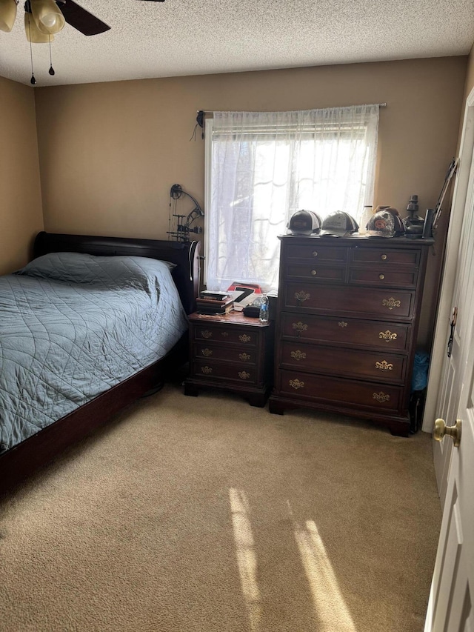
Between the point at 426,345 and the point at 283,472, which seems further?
the point at 426,345

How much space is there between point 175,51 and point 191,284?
165 centimetres

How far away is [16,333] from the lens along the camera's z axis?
2176mm

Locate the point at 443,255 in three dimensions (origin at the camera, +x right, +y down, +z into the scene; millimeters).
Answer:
(1382, -402, 2916)

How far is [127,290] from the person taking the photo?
125 inches

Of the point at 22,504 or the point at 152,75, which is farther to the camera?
the point at 152,75

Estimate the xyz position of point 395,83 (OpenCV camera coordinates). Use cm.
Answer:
(108, -159, 297)

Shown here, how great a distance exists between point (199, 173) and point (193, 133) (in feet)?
1.01

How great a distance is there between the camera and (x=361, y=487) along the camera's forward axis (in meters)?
2.26

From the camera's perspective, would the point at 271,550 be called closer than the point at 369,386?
Yes

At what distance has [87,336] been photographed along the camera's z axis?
2.47 metres

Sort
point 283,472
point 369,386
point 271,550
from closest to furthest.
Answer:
1. point 271,550
2. point 283,472
3. point 369,386

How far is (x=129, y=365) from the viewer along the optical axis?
2812 millimetres

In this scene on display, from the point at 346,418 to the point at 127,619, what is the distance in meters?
1.90

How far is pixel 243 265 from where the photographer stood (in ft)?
11.6

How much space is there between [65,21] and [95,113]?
1.93 m

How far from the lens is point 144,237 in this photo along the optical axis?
3855 mm

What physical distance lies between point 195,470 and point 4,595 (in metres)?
1.02

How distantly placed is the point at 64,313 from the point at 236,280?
1475 millimetres

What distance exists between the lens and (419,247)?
2.54m

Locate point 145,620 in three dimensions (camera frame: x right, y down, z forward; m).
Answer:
(-0.32, 1.06, 1.51)

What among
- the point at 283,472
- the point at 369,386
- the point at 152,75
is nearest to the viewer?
the point at 283,472

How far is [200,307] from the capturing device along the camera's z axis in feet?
10.9
